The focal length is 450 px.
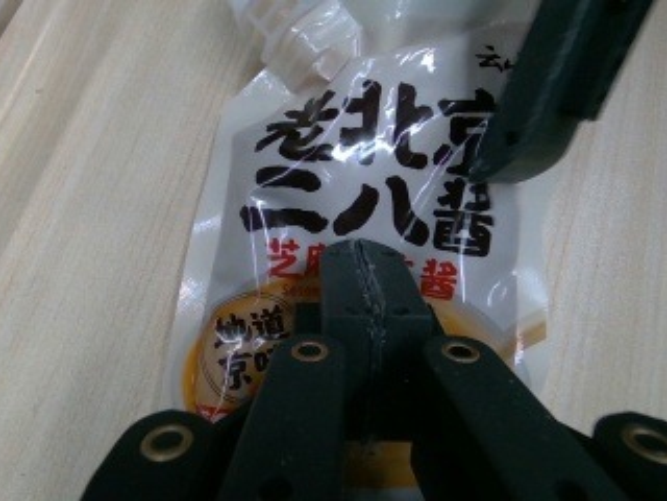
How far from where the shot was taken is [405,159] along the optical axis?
10.3 centimetres

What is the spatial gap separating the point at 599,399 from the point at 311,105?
3.96 inches

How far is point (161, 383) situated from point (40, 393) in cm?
2.8

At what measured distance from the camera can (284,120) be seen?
0.107 m

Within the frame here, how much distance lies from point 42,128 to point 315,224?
3.39 inches

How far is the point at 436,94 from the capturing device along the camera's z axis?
10.5cm

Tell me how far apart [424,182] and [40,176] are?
3.90 inches

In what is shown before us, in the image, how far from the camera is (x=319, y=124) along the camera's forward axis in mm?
104

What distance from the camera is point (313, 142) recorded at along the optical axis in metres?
0.103

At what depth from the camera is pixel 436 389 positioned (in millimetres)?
64

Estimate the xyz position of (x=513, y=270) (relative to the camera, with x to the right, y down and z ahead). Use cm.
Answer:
(3.9, 0.4, 9.9)

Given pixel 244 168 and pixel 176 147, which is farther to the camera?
pixel 176 147

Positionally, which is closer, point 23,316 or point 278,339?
point 278,339

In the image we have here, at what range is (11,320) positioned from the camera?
0.106 meters

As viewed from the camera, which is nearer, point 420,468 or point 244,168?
point 420,468

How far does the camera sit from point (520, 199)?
0.095 meters

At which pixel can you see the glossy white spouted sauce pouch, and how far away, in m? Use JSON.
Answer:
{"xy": [365, 157], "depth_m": 0.103}

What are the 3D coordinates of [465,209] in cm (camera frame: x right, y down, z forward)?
(2.8, -0.9, 9.8)
